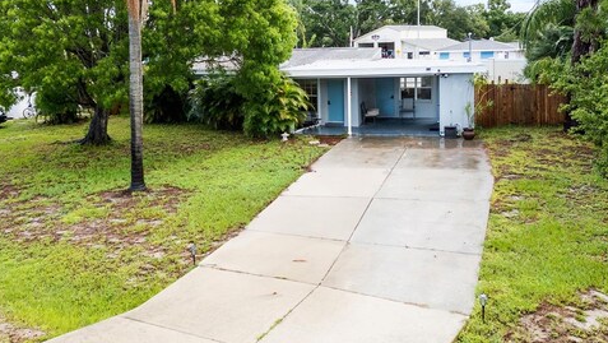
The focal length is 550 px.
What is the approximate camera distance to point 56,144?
1812 cm

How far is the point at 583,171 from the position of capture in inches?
474

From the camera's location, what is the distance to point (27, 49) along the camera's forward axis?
486 inches

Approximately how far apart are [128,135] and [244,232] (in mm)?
12148

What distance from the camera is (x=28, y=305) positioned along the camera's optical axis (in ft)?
20.7

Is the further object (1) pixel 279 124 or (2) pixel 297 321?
(1) pixel 279 124

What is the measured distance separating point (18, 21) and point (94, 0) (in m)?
1.76

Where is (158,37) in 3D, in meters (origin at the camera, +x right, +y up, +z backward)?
(-3.53, 3.25, -13.29)

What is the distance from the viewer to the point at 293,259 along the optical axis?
7683 millimetres

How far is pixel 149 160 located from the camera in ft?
49.6

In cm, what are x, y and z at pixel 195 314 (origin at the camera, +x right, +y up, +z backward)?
(-118, -155, -599)

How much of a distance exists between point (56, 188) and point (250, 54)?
21.6 feet

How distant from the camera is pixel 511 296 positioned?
621 cm

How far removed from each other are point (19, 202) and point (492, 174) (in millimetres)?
9999

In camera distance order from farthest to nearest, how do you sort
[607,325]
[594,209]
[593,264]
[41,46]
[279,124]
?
[279,124] > [41,46] > [594,209] > [593,264] > [607,325]

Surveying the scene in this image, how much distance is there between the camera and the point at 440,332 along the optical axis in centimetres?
549

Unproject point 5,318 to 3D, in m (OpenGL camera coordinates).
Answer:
(-3.28, -1.61, -6.03)

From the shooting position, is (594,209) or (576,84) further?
(576,84)

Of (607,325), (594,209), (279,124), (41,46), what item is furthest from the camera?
(279,124)

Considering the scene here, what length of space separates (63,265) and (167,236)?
66.0 inches

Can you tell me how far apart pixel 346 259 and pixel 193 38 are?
8412 millimetres

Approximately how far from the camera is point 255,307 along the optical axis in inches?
242

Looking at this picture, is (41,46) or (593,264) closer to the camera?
(593,264)
